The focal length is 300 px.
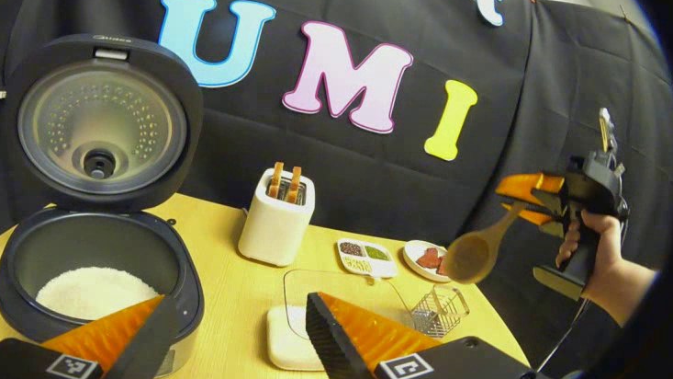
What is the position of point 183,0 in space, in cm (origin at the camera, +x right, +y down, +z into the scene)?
(-37.8, -60.0, 57.2)

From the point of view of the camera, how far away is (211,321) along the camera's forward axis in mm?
385

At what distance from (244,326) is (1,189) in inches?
34.72

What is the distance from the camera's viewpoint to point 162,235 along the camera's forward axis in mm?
317

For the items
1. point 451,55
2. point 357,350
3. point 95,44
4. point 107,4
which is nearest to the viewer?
point 357,350

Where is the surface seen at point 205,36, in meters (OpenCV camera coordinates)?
(-0.327, -0.474, 0.636)

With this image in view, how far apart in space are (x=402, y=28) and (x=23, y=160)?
3.189 ft

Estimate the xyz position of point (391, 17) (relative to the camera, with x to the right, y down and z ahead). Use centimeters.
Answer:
(21.4, -56.9, 75.2)

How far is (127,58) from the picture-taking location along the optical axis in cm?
19.1

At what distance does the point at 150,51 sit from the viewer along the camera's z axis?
19.8cm

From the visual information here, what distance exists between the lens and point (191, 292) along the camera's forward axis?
0.261 meters

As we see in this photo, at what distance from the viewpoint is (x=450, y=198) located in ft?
3.351

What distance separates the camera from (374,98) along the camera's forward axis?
32.57 inches

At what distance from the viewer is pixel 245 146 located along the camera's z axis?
2.551ft

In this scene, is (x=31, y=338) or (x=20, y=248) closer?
(x=31, y=338)

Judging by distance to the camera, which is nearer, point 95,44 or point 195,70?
point 95,44

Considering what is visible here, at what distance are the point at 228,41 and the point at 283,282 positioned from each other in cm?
69.5

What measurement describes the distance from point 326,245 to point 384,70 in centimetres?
58.2

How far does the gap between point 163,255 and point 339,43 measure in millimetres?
750

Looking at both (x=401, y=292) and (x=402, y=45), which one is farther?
(x=402, y=45)

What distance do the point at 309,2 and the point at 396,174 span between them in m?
0.638

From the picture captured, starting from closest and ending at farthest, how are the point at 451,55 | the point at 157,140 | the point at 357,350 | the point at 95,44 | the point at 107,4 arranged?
the point at 357,350
the point at 95,44
the point at 157,140
the point at 107,4
the point at 451,55

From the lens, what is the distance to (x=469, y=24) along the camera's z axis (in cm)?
81.1
